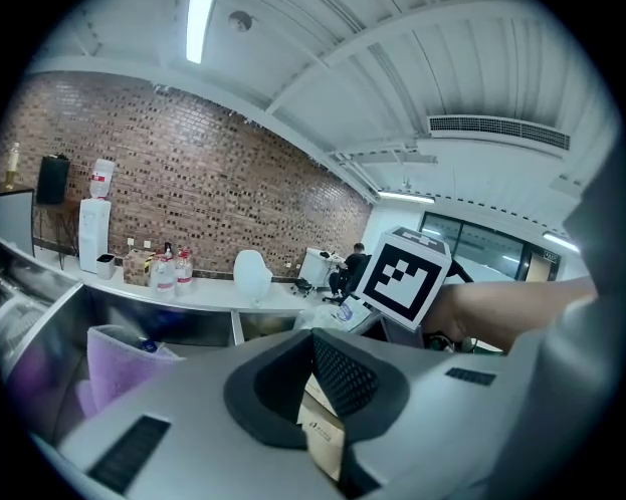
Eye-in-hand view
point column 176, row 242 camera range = 235 centimetres.
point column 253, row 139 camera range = 261 centimetres.
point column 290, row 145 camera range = 314 centimetres.
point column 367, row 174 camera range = 411 centimetres.
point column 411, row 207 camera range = 466 centimetres.
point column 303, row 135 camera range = 319 centimetres.
